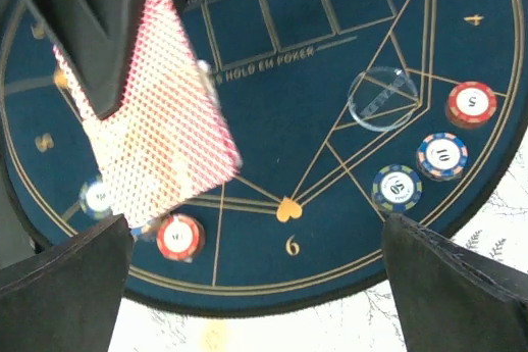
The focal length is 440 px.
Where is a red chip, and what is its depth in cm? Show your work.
Pixel: (179, 233)
Opposite edges: (157, 237), (204, 237)
Size in pixels = 204 - 157 = 47 px
Physical size: about 4.3 cm
Depth = focal length * physical size / size in pixels = 440 * 4.3 / 47 = 40.3 cm
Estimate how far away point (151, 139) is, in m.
0.199
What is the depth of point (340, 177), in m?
0.406
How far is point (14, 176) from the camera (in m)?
0.452
